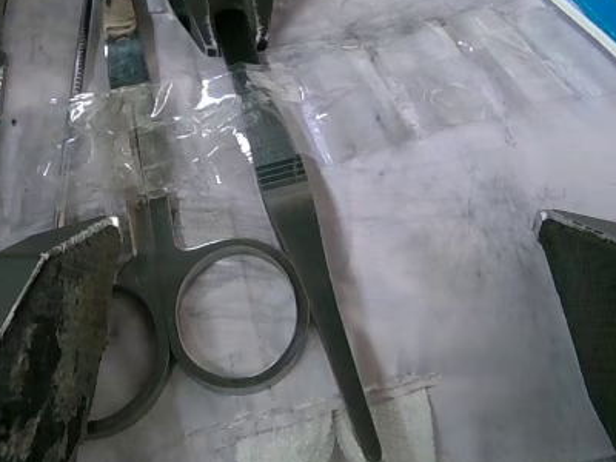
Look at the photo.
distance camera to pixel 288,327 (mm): 99
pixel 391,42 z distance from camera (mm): 134
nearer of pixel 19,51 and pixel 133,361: pixel 133,361
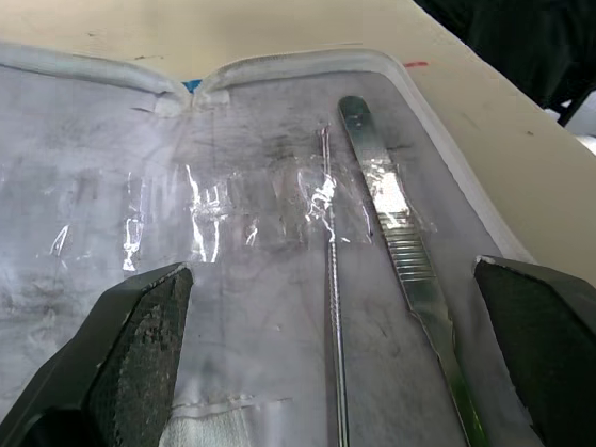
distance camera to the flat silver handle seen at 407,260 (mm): 108
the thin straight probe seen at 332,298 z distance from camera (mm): 100
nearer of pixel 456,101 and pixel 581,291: pixel 581,291
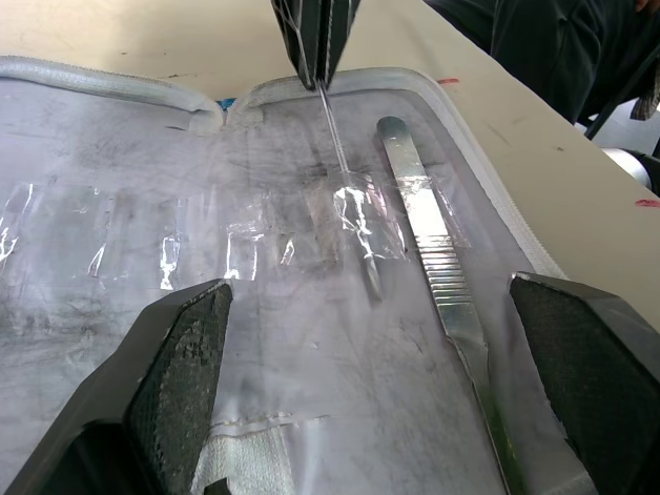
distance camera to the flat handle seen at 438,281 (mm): 106
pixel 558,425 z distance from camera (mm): 82
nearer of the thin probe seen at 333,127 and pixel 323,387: pixel 323,387
